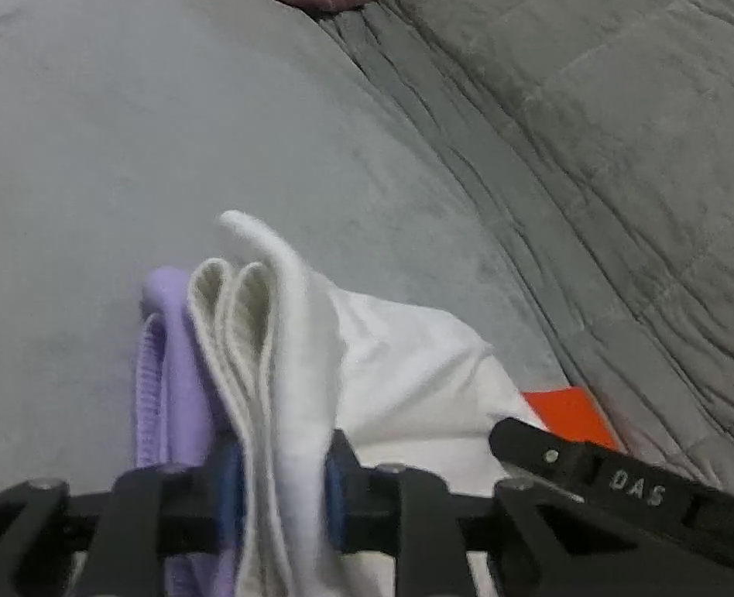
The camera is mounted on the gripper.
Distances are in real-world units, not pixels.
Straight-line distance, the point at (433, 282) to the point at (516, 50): 398 millimetres.
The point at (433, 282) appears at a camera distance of 390 millimetres.
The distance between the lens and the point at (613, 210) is 516 millimetres.
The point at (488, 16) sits 670 millimetres from the camera.
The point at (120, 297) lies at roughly 189 millimetres from the camera.
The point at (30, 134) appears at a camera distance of 206 millimetres.
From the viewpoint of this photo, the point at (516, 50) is 632 millimetres away.
